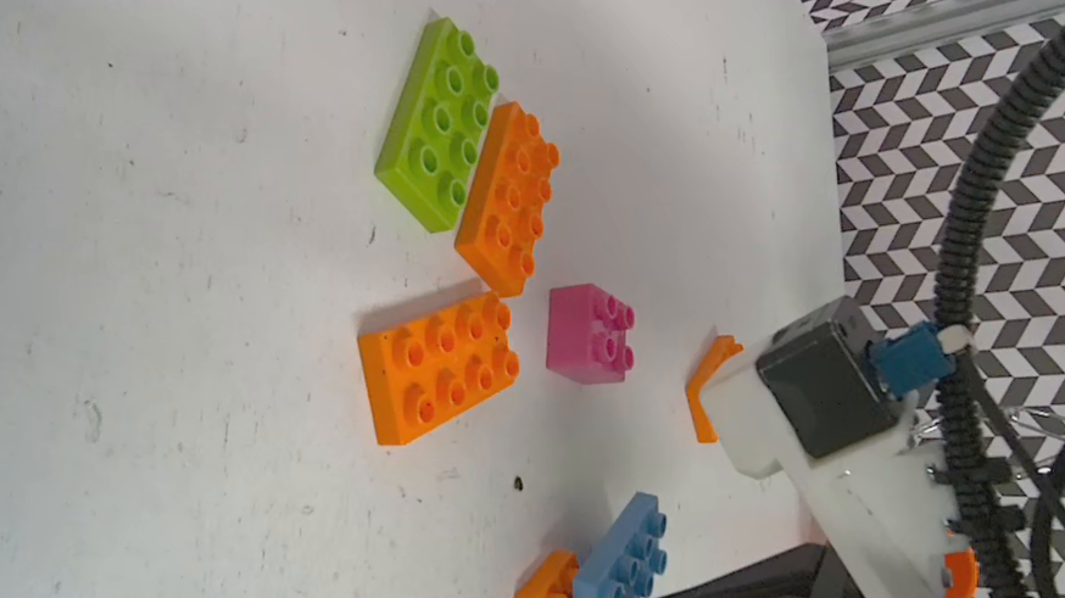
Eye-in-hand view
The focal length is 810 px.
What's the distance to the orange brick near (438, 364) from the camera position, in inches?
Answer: About 10.1 in
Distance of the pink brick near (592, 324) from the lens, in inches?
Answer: About 12.8 in
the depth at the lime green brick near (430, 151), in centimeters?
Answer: About 26.2 cm
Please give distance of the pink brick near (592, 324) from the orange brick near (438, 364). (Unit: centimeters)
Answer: About 9.2 cm
